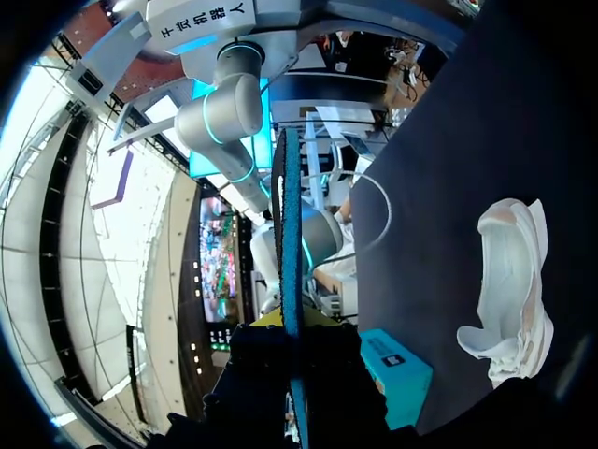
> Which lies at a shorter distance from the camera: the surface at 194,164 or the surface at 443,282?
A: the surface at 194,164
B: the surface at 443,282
B
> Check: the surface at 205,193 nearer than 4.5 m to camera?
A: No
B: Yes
A
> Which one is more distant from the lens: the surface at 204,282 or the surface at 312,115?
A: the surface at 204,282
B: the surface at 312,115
A
